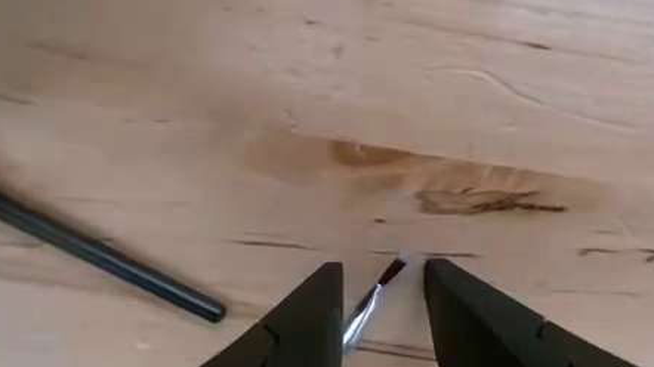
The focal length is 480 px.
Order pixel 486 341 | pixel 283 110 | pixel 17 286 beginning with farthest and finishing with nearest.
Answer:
pixel 17 286 > pixel 283 110 > pixel 486 341

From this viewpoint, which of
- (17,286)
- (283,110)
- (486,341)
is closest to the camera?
(486,341)

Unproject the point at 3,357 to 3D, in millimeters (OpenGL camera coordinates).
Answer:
(-83, -45, -125)

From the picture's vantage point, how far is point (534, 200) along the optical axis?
0.091 meters

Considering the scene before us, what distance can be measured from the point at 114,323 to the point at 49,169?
0.129ft

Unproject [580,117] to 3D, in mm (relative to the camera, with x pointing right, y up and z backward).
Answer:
(46, 12, -85)

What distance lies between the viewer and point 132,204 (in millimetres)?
104

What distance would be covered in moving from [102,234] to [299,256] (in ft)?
0.145

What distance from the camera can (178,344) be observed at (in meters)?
0.115

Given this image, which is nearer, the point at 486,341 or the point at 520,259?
the point at 486,341

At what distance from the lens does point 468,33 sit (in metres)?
0.083

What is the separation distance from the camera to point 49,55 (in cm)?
9.5

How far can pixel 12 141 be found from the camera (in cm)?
10.2

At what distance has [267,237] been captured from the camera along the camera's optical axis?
102mm

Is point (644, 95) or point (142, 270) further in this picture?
point (142, 270)

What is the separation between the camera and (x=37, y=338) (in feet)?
0.397

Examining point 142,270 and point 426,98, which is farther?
point 142,270

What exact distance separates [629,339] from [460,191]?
0.051 m

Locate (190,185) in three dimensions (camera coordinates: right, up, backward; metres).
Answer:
(-0.028, -0.001, -0.100)

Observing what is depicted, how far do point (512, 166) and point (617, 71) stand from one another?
24 millimetres

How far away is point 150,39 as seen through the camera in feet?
0.298

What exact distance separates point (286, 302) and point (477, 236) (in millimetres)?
41
